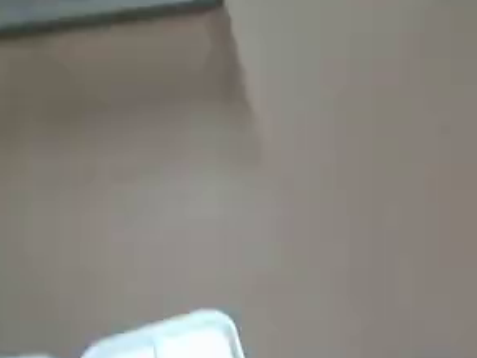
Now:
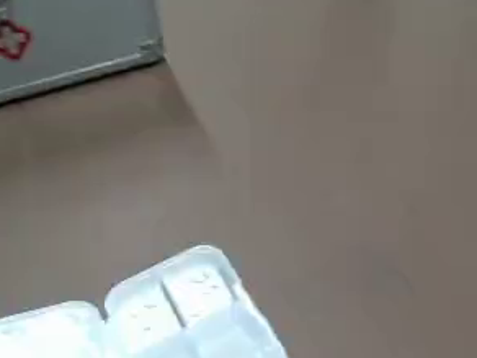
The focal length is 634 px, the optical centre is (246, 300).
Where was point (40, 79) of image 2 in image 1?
[63, 8]
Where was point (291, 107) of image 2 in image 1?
[369, 101]
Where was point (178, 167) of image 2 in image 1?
[211, 166]
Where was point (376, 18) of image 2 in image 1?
out of view
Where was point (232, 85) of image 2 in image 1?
[301, 55]
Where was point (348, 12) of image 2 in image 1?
out of view
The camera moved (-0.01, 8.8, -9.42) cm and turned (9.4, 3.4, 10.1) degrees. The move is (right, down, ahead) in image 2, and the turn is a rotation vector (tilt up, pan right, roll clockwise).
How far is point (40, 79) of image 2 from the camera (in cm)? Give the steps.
Match in image 1: (63, 8)
Lens distortion: small
With the camera's turn undone = (63, 8) rotated by (-9.4, -3.4, -10.1) degrees = (-5, 159)
Disparity in y = 159 - 79 = 80 px
Pixels from centre = 159 - 300 = -141 px
Depth = (focal length · move down - pixels from centre · move ahead) / disparity = (634 · 8.8 - (-141) · (-9.42)) / 80 = (5579.2 - 1328.22) / 80 = 4250.98 / 80 = 53.1 cm
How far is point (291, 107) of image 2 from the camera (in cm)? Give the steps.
Match in image 1: (369, 101)
Lens distortion: small
With the camera's turn undone = (369, 101) rotated by (-9.4, -3.4, -10.1) degrees = (300, 197)
Disparity in y = 197 - 107 = 90 px
Pixels from centre = 197 - 300 = -103 px
Depth = (focal length · move down - pixels from centre · move ahead) / disparity = (634 · 8.8 - (-103) · (-9.42)) / 90 = (5579.2 - 970.26) / 90 = 4608.94 / 90 = 51.2 cm
